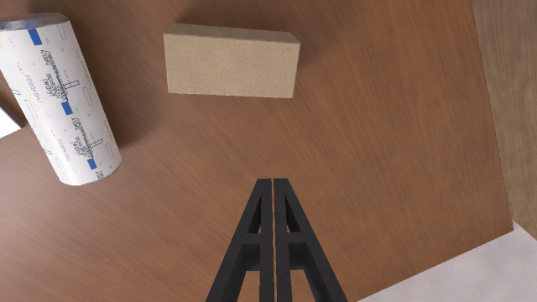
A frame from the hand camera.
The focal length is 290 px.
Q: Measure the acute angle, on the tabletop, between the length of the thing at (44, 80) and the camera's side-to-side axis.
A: 87°
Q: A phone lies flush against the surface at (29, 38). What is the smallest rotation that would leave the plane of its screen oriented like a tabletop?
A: 27°
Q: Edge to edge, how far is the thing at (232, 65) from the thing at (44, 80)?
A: 63 mm
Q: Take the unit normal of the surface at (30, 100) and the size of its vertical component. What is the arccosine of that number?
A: 12°
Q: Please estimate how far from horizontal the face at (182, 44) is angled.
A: 0°
